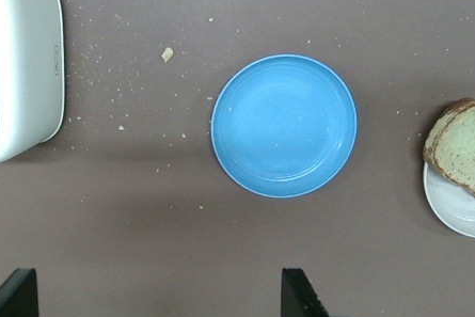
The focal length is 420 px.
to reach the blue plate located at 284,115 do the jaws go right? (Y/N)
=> Y.
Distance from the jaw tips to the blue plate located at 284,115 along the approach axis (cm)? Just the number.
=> 41.7
